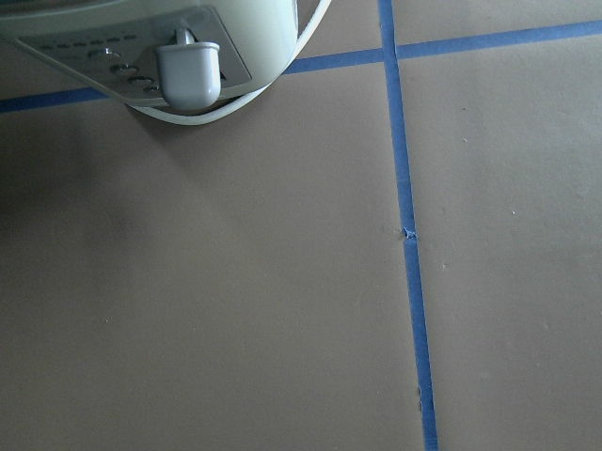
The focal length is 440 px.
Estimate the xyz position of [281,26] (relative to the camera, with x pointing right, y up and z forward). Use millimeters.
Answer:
(-11, 114, 247)

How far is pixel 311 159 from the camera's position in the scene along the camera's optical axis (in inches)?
12.92

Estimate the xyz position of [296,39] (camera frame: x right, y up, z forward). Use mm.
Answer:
(-3, 130, 303)

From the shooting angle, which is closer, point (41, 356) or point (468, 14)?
point (468, 14)

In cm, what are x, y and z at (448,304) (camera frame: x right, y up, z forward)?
(11.0, -5.8, 32.7)

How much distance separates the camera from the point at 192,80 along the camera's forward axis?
0.632 feet

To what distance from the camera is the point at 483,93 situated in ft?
1.05

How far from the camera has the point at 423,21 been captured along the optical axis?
1.049 feet

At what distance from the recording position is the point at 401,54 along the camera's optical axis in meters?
0.32

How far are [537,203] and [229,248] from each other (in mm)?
231

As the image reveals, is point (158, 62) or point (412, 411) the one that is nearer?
point (158, 62)

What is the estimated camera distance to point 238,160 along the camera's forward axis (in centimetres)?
33.1

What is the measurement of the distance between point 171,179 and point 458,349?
252 millimetres

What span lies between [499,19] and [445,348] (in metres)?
0.24

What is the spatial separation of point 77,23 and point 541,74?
11.89 inches

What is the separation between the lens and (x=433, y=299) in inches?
12.90

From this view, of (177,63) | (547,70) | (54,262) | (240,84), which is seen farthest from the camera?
(54,262)

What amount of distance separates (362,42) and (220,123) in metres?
0.12

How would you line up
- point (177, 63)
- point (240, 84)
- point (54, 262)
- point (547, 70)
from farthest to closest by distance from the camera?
point (54, 262) → point (547, 70) → point (240, 84) → point (177, 63)

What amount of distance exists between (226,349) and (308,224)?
0.381ft

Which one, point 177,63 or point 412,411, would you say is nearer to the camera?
point 177,63

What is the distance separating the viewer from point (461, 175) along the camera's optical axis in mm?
323

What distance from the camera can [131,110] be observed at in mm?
333
